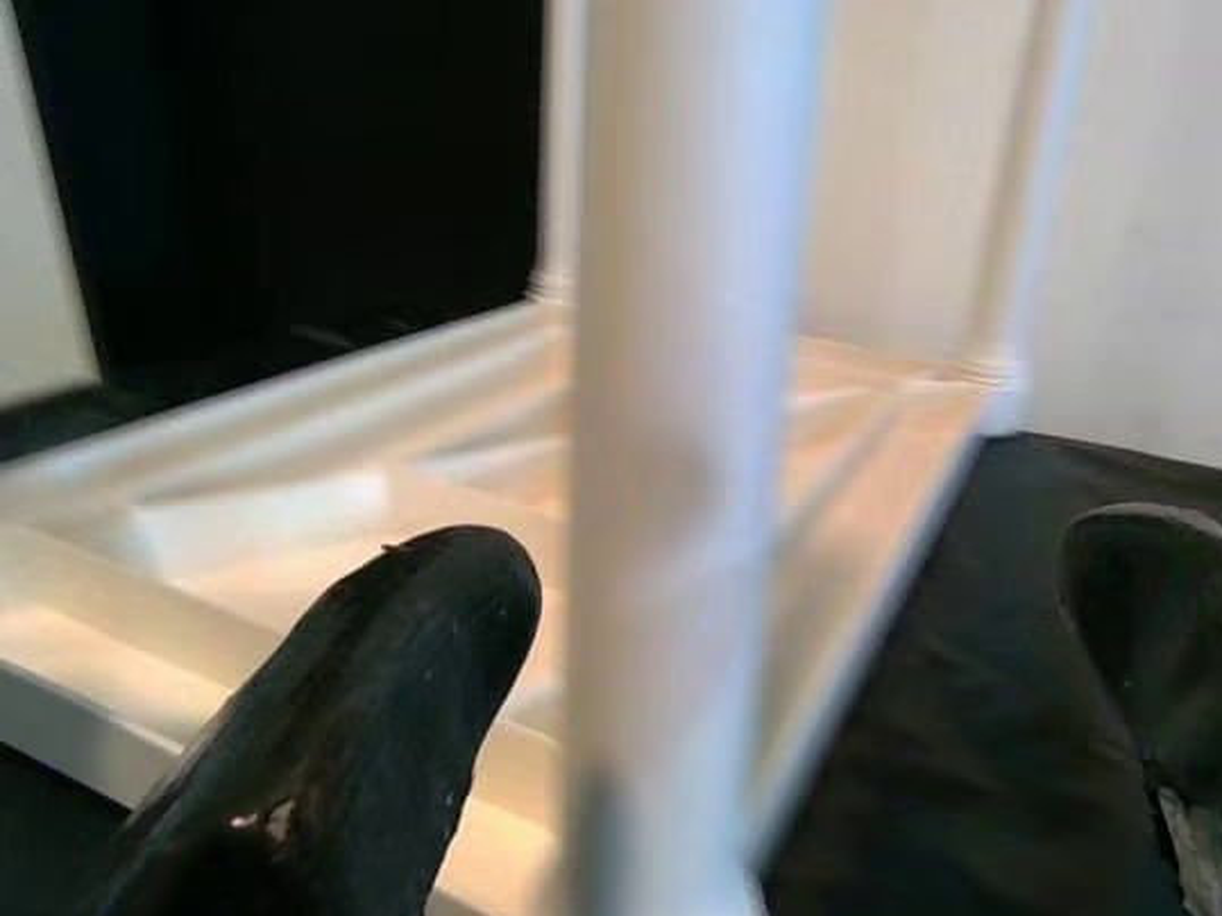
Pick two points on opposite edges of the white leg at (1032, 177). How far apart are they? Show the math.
Actual size ≈ 3.2 cm
Edges: (1002, 172), (1060, 182)
Size in the image = sqrt((1060 - 1002)^2 + (182 - 172)^2) = 59 px
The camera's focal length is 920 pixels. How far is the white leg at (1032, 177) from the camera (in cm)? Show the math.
Depth = focal length * actual size / size in the image = 920 * 3.2 / 59 = 49.9 cm
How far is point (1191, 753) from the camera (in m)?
0.08
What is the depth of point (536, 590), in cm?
10.4
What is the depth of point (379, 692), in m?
0.07
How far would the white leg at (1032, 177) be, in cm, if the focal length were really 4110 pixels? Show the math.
Depth = focal length * actual size / size in the image = 4110 * 3.2 / 59 = 222.9 cm
